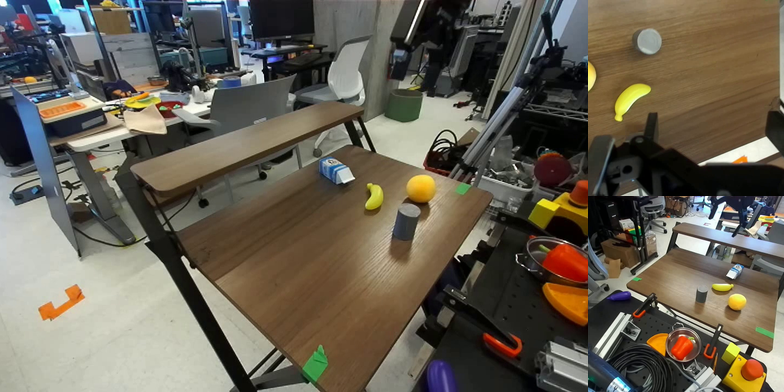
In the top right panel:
From the viewpoint of this photo, the cylinder at <649, 41> is 339 mm away.
The difference in camera distance, the tabletop at <710, 67> minus the surface at <674, 167>, is 376 mm.
The surface at <750, 169> lies at roughly 94 mm from the camera.
